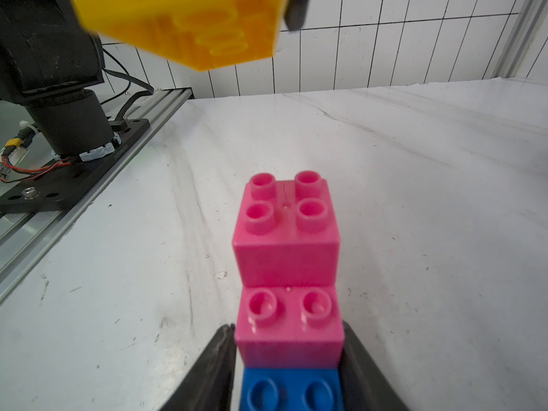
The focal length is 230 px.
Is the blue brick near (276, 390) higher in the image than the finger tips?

no

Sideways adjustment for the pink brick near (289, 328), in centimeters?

0.2 cm to the right

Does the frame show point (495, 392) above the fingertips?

no

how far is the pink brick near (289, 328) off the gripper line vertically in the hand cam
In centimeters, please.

2.4 cm up

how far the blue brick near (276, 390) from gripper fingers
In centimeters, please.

2.4 cm

